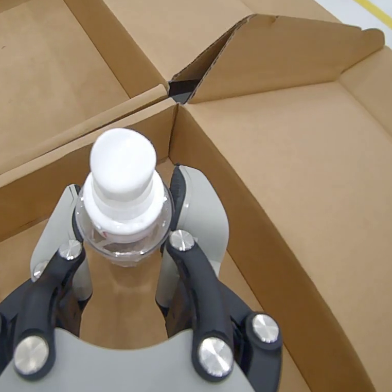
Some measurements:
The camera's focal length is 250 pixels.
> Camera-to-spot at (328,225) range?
The spot at (328,225) sits about 15.9 centimeters away.
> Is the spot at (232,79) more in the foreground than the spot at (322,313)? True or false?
False
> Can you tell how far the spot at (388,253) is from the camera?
Looks like 17.2 centimeters.
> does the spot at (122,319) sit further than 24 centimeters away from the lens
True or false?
False
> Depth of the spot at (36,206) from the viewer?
It's 16.2 centimeters away.
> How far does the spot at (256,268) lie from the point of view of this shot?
Roughly 17.4 centimeters from the viewpoint.
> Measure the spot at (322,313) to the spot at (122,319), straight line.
Around 12.4 centimeters.
